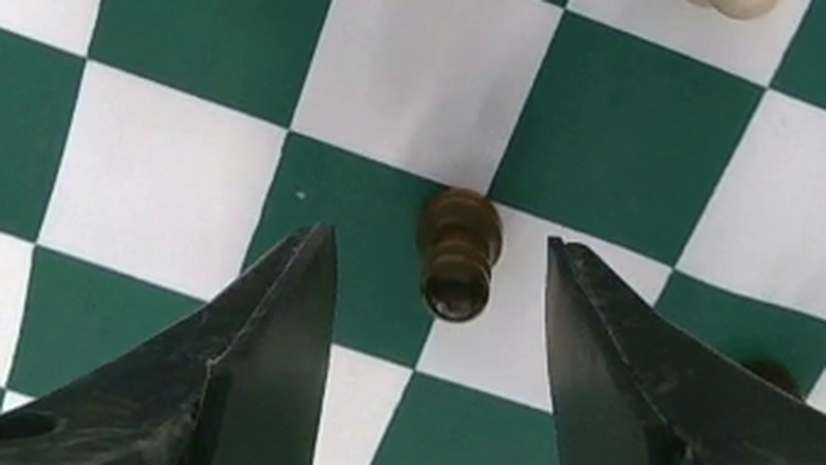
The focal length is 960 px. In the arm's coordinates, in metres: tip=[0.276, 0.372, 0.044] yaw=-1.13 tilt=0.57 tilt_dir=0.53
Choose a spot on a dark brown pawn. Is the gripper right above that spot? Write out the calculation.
Dark brown pawn: pixel (458, 231)
Spot straight below the gripper: (437, 251)
Error right in the image ≈ 0.002 m
Error up in the image ≈ 0.000 m
Image right, in the arm's axes = (cos(yaw), sin(yaw)) = (cos(-1.13), sin(-1.13)) = (0.427, -0.904)
Image up, in the arm's axes = (-sin(yaw), cos(yaw)) = (0.904, 0.427)
Move = error right · image right + error up · image up = 0.002 · (0.427, -0.904) + 0.000 · (0.904, 0.427) = (0.001, -0.002) m
New position = tip + move = (0.276, 0.372) + (0.001, -0.002) = (0.277, 0.370) m
Length of the move = √(0.001² + (-0.002)²) = 0.002 m
Lined up (within 0.02 m)? 0.002 < 0.02, so yes
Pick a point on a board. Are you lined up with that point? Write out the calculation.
Board: pixel (76, 50)
Spot straight below the gripper: (437, 251)
Error right in the image ≈ -0.064 m
Error up in the image ≈ 0.028 m
Image right, in the arm's axes = (cos(yaw), sin(yaw)) = (cos(-1.13), sin(-1.13)) = (0.427, -0.904)
Image up, in the arm's axes = (-sin(yaw), cos(yaw)) = (0.904, 0.427)
Move = error right · image right + error up · image up = -0.064 · (0.427, -0.904) + 0.028 · (0.904, 0.427) = (-0.002, 0.070) m
New position = tip + move = (0.276, 0.372) + (-0.002, 0.070) = (0.274, 0.442) m
Length of the move = √((-0.002)² + 0.070²) = 0.070 m
Lined up (within 0.02 m)? 0.070 ≥ 0.02, so no
